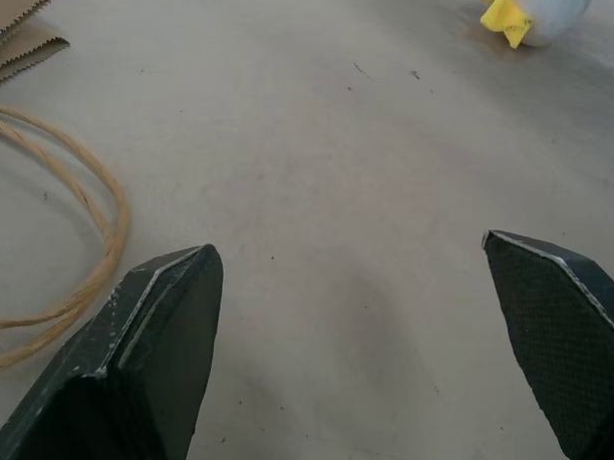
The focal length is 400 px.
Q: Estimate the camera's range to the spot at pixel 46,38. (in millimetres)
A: Approx. 180 mm.
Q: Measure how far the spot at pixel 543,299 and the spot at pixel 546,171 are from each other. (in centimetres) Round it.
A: Approx. 16 cm.
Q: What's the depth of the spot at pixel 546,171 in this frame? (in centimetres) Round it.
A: Approx. 20 cm.
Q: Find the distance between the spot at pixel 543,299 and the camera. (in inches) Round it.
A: Approx. 3 in.
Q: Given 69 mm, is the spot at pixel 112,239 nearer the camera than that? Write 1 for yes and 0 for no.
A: 0
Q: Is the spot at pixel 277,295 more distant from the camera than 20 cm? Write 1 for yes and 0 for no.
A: 0
